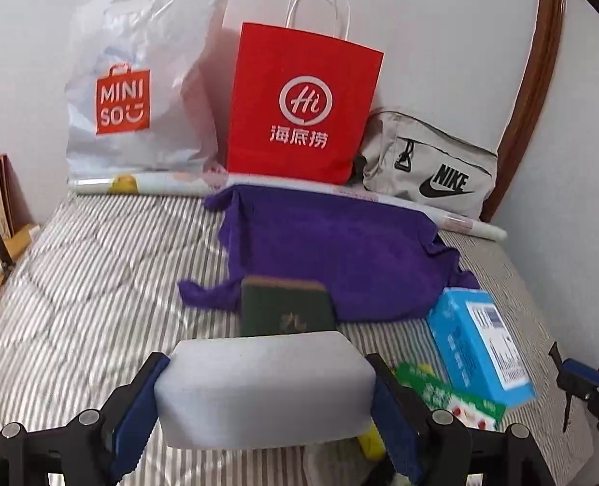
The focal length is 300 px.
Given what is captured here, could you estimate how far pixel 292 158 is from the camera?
50.0 cm

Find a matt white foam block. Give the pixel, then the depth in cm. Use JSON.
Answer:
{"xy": [265, 395], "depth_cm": 8.9}

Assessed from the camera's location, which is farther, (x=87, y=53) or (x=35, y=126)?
(x=35, y=126)

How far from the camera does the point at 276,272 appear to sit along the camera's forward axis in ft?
1.120

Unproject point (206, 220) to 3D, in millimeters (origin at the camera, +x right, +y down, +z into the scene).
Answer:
(-128, -32, 398)

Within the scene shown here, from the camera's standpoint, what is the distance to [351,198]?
0.467 meters

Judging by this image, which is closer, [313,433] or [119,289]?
[313,433]

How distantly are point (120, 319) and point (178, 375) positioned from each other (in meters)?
0.208

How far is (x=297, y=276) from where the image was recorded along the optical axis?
345 mm

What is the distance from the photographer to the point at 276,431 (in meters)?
0.091

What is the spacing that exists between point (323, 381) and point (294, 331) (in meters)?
0.125

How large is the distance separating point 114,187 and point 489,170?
0.734 metres

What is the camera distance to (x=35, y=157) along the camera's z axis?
451mm

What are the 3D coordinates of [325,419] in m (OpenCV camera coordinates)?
(0.011, 0.063, 0.093)

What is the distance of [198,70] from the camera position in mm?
360

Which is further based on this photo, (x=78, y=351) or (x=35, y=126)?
(x=35, y=126)

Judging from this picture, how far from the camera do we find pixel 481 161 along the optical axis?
556 millimetres

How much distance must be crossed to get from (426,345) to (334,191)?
0.268 m
